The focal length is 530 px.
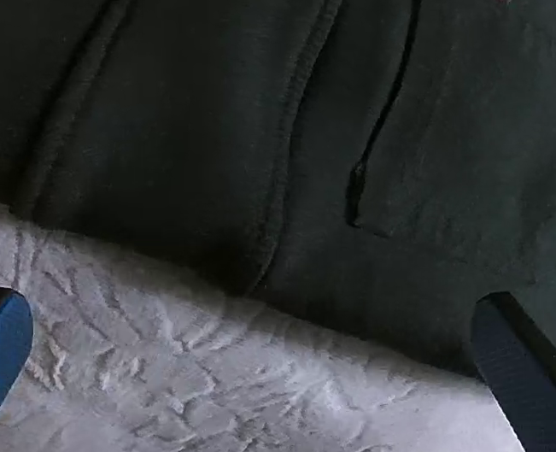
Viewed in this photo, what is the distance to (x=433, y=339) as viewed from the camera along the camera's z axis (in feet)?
0.504

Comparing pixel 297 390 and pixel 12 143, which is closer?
pixel 12 143

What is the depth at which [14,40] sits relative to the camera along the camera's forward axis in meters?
0.102

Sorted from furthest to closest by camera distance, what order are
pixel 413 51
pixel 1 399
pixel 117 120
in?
pixel 413 51, pixel 117 120, pixel 1 399

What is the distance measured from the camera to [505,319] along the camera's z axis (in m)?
0.098

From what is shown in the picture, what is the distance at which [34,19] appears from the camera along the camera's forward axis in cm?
10.5

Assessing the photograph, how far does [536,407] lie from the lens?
0.084 metres

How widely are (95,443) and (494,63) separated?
170 mm

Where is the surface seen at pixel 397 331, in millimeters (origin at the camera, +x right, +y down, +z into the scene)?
(34, 31, 148)

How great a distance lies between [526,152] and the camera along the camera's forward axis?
0.171 meters

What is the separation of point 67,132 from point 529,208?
0.150 metres

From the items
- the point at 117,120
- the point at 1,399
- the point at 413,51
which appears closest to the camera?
the point at 1,399

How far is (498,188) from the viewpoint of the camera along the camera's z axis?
0.542 feet

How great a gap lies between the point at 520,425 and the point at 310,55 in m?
0.104

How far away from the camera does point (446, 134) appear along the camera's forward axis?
0.155 m

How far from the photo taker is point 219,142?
4.91 inches

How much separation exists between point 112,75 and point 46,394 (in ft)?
0.271

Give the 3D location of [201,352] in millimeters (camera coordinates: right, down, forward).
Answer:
(-20, 34, 139)

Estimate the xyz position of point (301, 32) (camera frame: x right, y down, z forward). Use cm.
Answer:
(0.7, -5.1, 13.5)

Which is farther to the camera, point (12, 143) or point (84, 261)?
point (84, 261)

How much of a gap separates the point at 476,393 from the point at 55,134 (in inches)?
6.34

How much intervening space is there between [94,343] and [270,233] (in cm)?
5.3

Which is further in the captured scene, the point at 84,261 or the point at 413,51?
the point at 413,51
